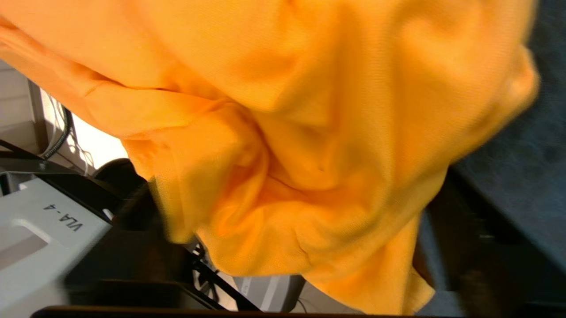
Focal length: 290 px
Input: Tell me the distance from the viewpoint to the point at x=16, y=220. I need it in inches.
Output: Approx. 13.6 inches.
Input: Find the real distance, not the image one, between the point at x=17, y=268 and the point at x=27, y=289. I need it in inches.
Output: Approx. 1.2 inches.
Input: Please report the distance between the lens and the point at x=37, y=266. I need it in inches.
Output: Approx. 12.0 inches.
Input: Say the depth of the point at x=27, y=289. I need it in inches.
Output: Approx. 11.2 inches.
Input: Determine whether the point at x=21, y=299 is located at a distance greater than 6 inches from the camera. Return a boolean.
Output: True
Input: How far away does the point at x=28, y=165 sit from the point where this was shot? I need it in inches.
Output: Approx. 16.6 inches.
